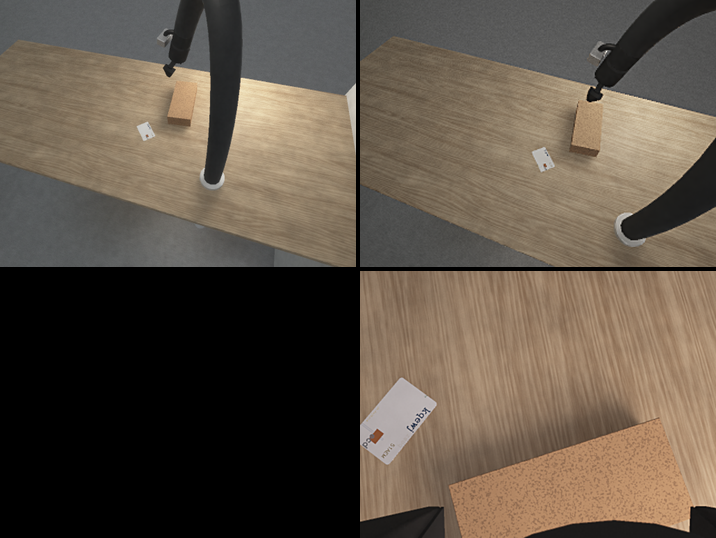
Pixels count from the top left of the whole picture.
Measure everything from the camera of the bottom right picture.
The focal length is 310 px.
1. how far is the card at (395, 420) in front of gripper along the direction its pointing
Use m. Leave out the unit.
0.241
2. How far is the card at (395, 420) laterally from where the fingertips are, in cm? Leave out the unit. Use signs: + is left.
17.1
